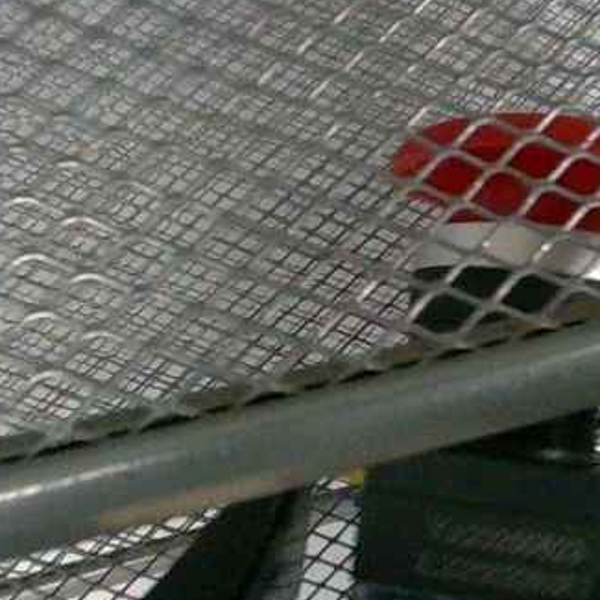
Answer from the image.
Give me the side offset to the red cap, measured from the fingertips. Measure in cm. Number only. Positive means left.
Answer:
-1.6
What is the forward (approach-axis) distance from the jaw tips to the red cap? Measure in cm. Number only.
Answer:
1.5
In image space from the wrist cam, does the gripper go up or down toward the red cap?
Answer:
up
